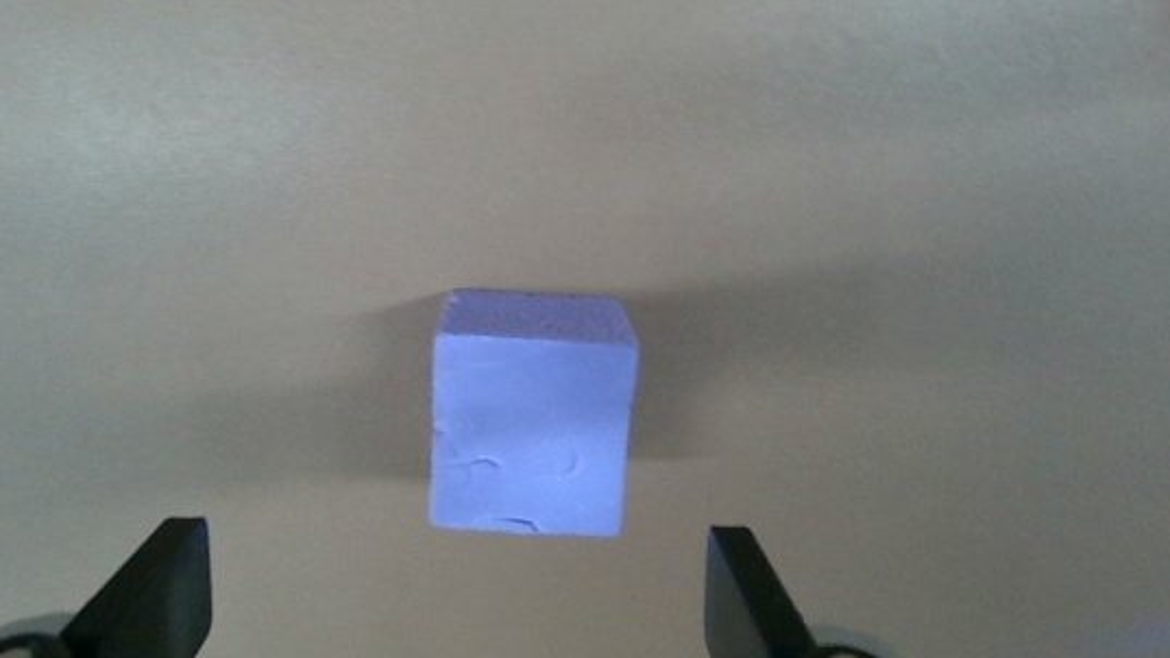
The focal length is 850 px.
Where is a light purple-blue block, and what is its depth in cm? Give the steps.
Location: (532, 369)
Edges: (525, 533), (539, 296)
Size in the image = sqrt((539 - 525)**2 + (533 - 296)**2) = 237 px
Physical size ~ 7.5 cm
Distance from the camera = focal length * physical size / size in the image = 850 * 7.5 / 237 = 26.9 cm
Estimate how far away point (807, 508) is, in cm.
31.1
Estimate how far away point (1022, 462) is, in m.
0.31
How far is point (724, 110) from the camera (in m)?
0.28
